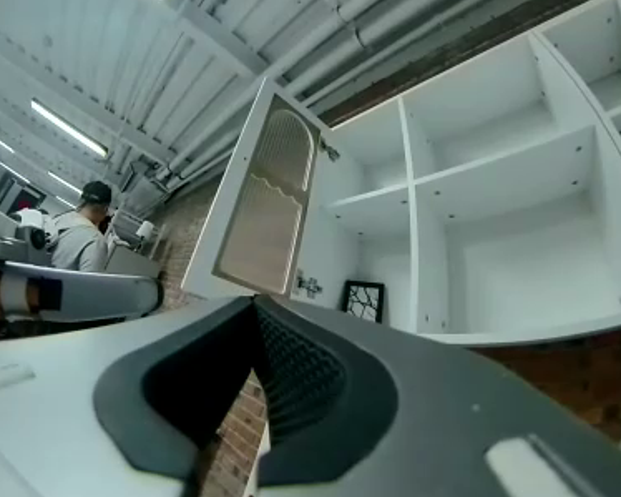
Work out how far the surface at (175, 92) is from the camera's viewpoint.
1767 mm.
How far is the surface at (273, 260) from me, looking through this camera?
593 mm.
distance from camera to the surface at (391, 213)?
681 mm.
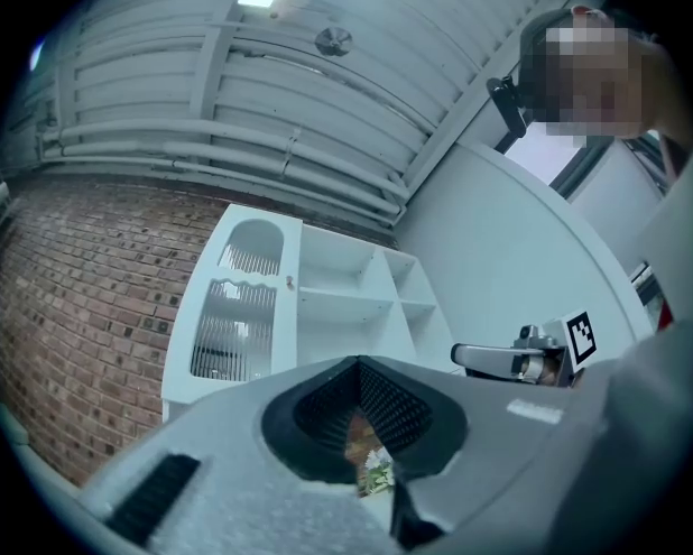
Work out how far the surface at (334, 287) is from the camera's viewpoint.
888 mm.
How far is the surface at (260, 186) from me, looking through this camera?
1140 mm.
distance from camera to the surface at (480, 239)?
902 mm.
